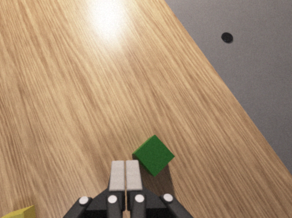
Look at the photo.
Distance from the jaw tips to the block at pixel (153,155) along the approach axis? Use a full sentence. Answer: In the gripper's forward direction, the gap from the tips to the block at pixel (153,155) measures 4.3cm.
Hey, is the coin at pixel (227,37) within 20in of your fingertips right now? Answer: Yes.
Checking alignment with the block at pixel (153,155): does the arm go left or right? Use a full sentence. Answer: In this image, the block at pixel (153,155) sits on the gripper's right.
